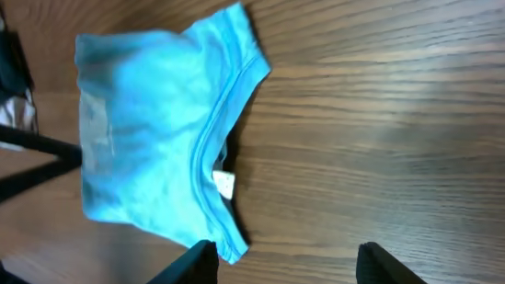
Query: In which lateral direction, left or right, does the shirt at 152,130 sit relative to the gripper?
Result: left
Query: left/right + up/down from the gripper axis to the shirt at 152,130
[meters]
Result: left by 0.132 m, then down by 0.034 m
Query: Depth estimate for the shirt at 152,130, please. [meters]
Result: about 0.290 m
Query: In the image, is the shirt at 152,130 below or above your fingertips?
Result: above
